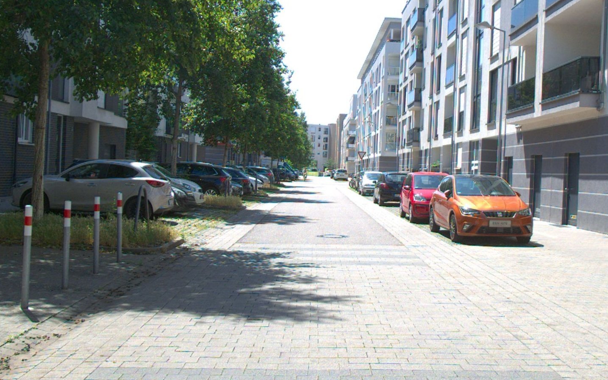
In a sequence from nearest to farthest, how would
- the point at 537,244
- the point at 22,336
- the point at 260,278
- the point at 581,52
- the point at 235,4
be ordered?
the point at 22,336 → the point at 260,278 → the point at 235,4 → the point at 537,244 → the point at 581,52

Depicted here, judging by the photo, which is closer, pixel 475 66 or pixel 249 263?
pixel 249 263

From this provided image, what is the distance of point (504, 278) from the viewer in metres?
10.00

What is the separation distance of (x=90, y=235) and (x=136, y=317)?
17.7 ft

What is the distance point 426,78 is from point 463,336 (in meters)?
43.4

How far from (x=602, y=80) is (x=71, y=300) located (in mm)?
15455

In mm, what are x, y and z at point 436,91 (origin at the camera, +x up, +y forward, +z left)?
(6116, 44353, -8654)

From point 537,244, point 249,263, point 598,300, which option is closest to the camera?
point 598,300

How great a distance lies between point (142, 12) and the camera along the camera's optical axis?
43.7 feet

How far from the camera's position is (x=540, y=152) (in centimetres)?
2330

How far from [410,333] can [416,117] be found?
48411mm

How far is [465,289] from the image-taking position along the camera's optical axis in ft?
29.3

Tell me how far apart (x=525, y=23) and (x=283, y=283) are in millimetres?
17684

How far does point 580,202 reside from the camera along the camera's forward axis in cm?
1965

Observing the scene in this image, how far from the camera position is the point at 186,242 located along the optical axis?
14.0 meters

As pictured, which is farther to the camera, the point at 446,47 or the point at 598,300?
the point at 446,47

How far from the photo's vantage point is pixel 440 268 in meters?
10.9

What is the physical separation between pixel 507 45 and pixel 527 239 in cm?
1511

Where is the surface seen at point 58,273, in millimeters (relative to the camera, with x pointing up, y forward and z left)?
(-1081, 9528, 3332)

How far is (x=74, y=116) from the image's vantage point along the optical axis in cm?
2903

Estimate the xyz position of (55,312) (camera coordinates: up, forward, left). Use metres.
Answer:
(-1.21, 7.32, 2.59)

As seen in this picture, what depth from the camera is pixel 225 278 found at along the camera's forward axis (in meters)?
9.67

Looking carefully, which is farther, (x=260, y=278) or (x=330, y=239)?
(x=330, y=239)
